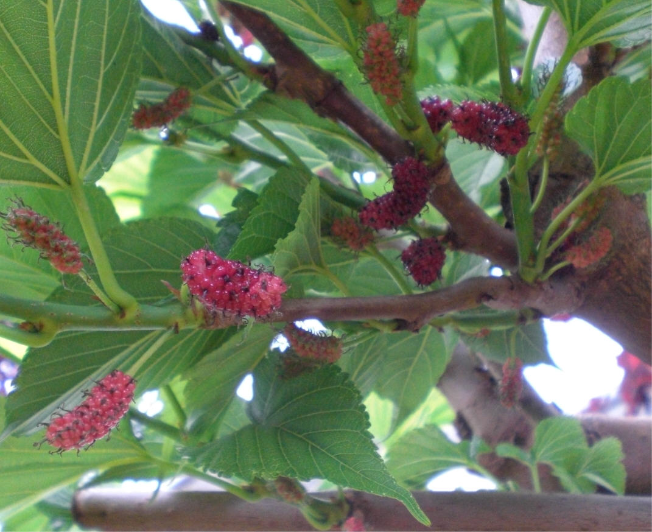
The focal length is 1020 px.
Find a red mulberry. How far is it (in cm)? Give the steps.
Position in the image: (232, 284)
Edge pixels: (181, 267), (280, 301)
Apparent size = sqrt((280 - 181)^2 + (301 - 267)^2) = 105 px
Physical size: about 2.3 cm
Depth = focal length * physical size / apparent size = 1020 * 2.3 / 105 = 22.3 cm
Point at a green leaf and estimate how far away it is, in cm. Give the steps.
Position in the image: (305, 436)
Edge pixels: (190, 449), (427, 517)
Apparent size = sqrt((427 - 190)^2 + (517 - 449)^2) = 247 px
Physical size: about 6.8 cm
Depth = focal length * physical size / apparent size = 1020 * 6.8 / 247 = 28.1 cm
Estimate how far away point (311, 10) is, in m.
0.265
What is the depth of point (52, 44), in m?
0.239
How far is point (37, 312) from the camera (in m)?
0.223
